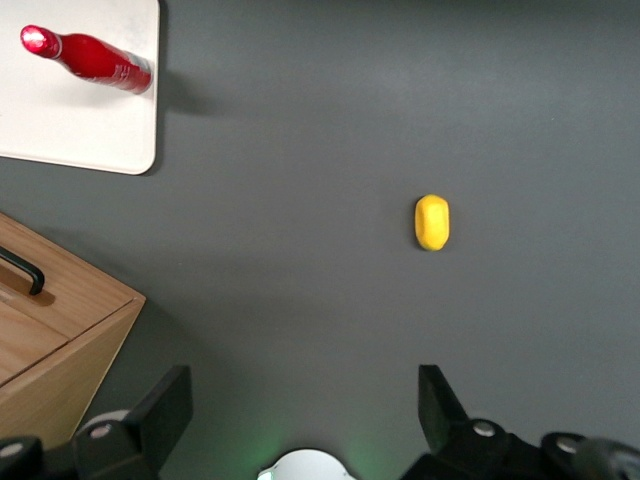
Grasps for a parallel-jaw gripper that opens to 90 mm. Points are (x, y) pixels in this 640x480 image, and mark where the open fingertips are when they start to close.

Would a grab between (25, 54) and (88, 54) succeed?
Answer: Yes

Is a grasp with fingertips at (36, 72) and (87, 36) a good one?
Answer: Yes

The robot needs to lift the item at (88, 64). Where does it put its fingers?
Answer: [[59, 17], [64, 78]]

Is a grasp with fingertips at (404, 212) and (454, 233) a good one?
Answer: Yes

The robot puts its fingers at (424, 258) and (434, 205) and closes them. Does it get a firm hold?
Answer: No

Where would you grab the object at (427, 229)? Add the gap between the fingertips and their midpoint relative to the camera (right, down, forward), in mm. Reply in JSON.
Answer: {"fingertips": [[408, 222], [450, 221]], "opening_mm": 63, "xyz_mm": [156, -27, 575]}

